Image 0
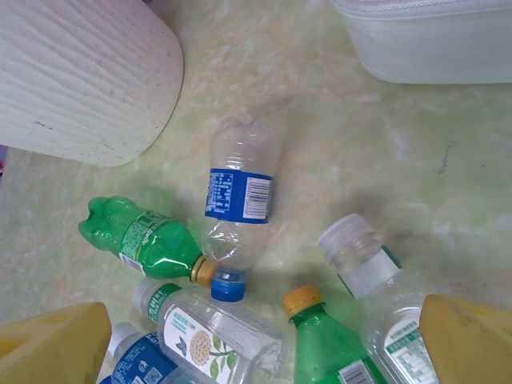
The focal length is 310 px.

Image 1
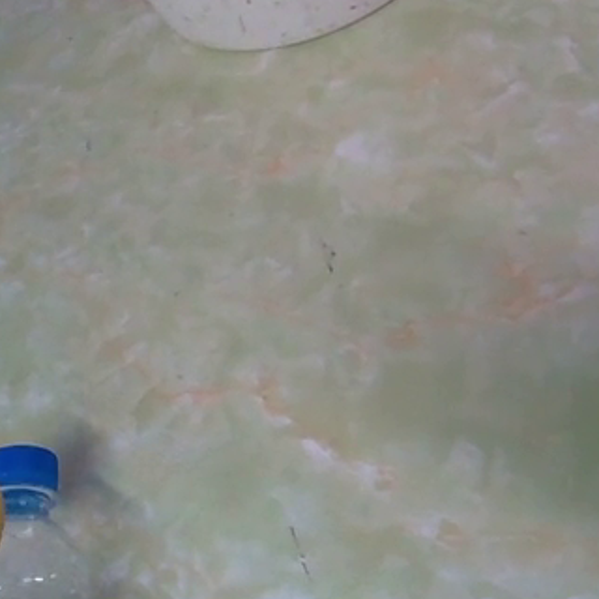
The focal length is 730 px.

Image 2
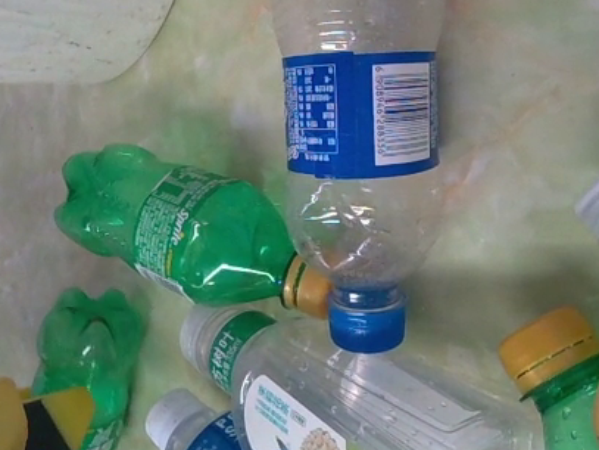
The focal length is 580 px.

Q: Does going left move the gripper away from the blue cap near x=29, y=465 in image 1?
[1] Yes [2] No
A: 2
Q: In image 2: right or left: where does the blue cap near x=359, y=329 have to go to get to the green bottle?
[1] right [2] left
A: 2
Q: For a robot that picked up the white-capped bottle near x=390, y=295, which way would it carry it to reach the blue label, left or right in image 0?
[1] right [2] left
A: 2
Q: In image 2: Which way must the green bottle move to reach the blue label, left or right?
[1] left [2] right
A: 2
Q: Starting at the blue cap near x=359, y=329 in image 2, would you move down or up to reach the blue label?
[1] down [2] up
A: 2
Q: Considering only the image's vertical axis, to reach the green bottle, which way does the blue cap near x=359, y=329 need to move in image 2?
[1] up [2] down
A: 1
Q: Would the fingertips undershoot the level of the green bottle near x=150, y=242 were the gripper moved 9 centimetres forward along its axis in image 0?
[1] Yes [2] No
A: 1
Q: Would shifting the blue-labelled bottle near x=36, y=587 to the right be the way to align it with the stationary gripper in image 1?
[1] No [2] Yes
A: 2
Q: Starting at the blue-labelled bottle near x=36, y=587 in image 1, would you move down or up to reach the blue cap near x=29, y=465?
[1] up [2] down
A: 1
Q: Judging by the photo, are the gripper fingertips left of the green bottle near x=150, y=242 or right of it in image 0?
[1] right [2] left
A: 1
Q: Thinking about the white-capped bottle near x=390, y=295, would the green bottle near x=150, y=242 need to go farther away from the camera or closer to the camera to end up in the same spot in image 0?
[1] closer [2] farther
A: 1
